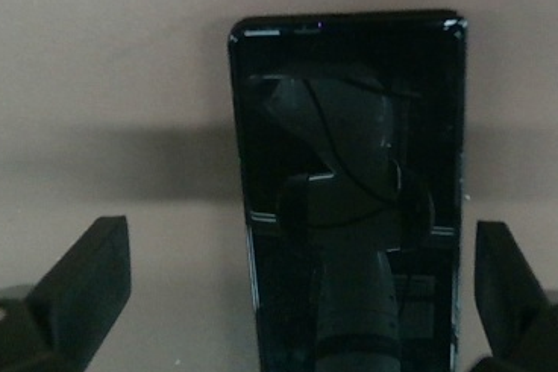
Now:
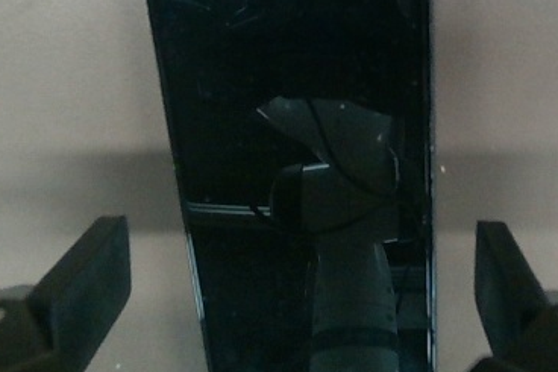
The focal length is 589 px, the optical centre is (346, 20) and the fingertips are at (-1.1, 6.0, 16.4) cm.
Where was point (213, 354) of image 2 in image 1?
[264, 350]
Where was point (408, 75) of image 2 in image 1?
[445, 120]
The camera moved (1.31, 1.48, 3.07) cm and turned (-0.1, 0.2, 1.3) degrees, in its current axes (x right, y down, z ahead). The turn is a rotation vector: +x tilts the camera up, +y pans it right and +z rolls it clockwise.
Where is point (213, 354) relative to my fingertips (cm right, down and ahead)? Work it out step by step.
In image 1: (264, 350)
Lens distortion: small
Without the rotation = (264, 350) rotated by (0.1, -0.2, -1.3) degrees = (269, 351)
Disparity in x = 269 - 213 = 56 px
Pixels from centre = 269 - 346 = -77 px
Depth = (focal length * move right - pixels from centre * move ahead) / disparity = (589 * 1.31 - (-77) * 3.07) / 56 = (771.59 - (-236.39)) / 56 = 1007.98 / 56 = 18.0 cm
Right of the camera = (x - centre x) * depth / focal length = (213 - 346) * 18.0 / 589 = -4.1 cm
Down from the camera = (y - centre y) * depth / focal length = (354 - 20) * 18.0 / 589 = 10.2 cm
Offset = (right, down, depth) - fingertips = (-4.1, 10.2, 18.0) - (-1.1, 6.0, 16.4) = (-3.0, 4.2, 1.6) cm
Between the fingers? no
